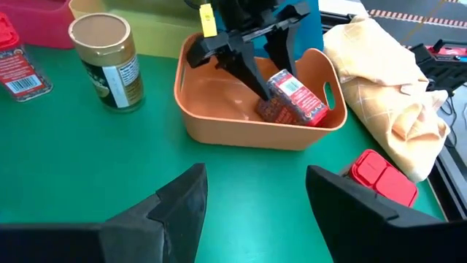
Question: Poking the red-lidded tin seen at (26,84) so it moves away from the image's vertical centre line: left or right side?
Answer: right

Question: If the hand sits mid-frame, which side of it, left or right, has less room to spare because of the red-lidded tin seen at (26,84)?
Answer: left

